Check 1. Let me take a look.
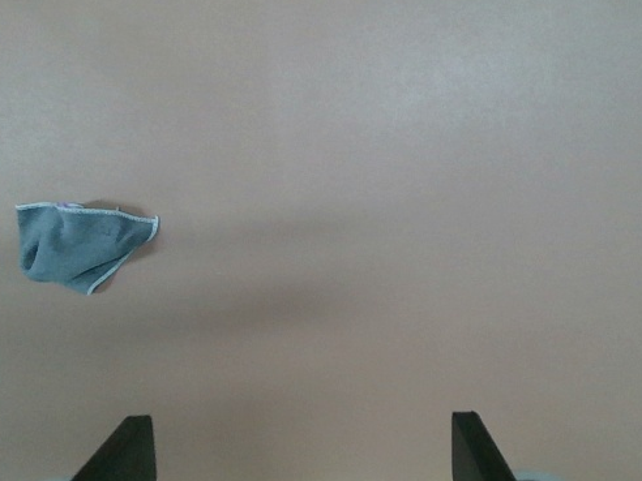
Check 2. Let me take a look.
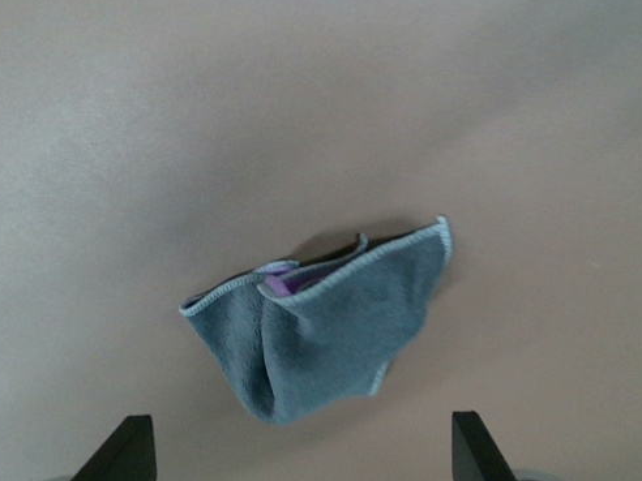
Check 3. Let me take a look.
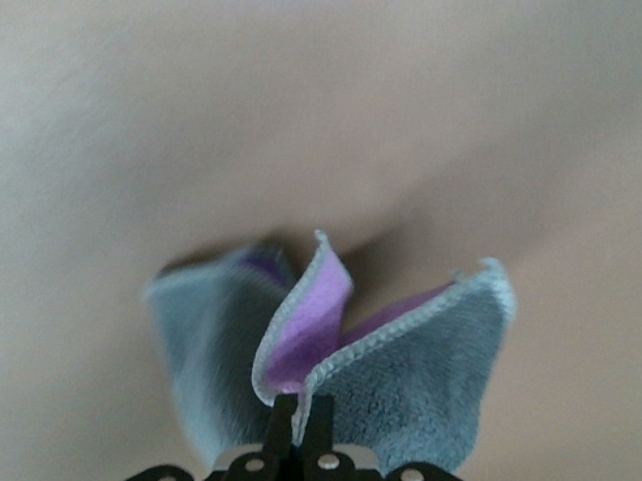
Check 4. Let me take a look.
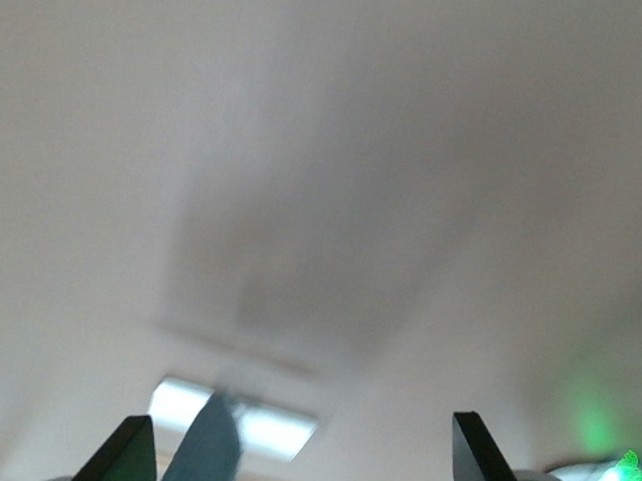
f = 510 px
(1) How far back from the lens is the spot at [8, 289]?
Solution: 62.1 cm
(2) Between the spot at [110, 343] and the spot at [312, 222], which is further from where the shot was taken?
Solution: the spot at [110, 343]
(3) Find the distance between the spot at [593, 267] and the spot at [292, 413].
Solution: 45.1 cm
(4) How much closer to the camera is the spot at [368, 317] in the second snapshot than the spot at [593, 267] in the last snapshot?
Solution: 20.3 cm
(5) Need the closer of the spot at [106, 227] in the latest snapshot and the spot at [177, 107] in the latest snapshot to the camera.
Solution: the spot at [177, 107] in the latest snapshot
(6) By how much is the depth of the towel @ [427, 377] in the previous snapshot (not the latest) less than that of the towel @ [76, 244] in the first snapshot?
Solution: 44.0 cm
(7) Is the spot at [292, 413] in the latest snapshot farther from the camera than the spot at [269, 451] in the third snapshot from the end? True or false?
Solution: true
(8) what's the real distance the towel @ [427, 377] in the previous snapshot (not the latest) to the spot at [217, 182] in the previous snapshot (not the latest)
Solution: 14.4 cm
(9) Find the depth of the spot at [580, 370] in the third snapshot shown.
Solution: 32.5 cm
